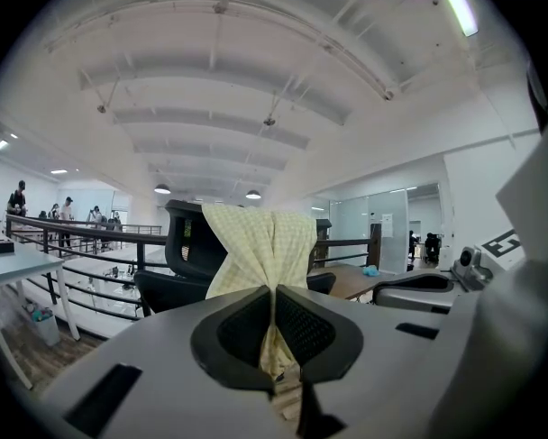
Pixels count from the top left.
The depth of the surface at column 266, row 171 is 4.86 meters.
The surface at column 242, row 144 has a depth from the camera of 3.50 meters.
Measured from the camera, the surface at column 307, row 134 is 3.18 meters away.
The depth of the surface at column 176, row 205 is 0.17 meters.
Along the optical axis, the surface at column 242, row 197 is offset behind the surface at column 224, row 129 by 3.45 meters.
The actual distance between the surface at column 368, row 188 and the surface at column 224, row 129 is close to 4.26 meters.
